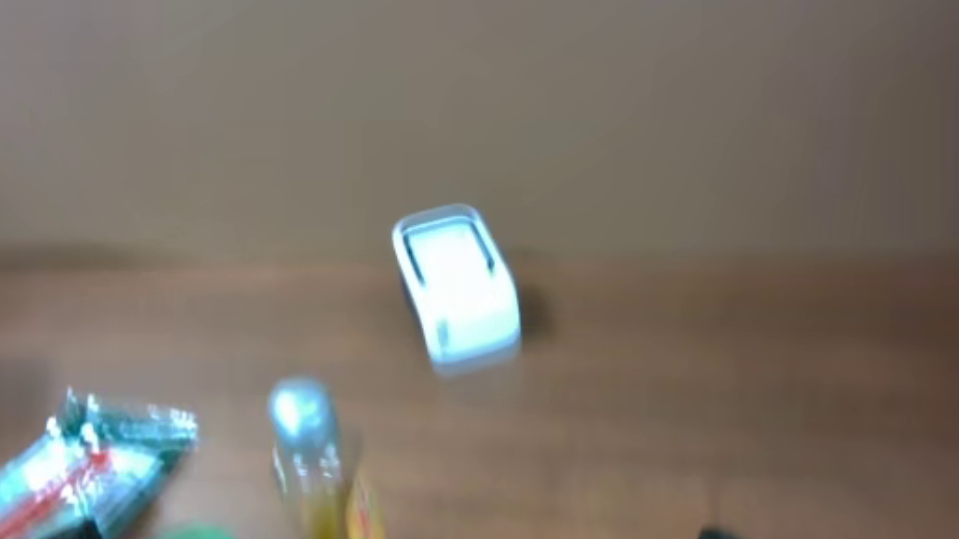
[request] At a constant speed, which of the bottle located at 331,502 or the white barcode scanner would the camera reach later if heading straight for it?
A: the white barcode scanner
B: the bottle
[reply] A
[request] Using clock directions with 12 straight ahead, is the bottle located at 331,502 nearer 3 o'clock or 9 o'clock for someone behind the camera facing the same way?
A: 3 o'clock
B: 9 o'clock
[reply] B
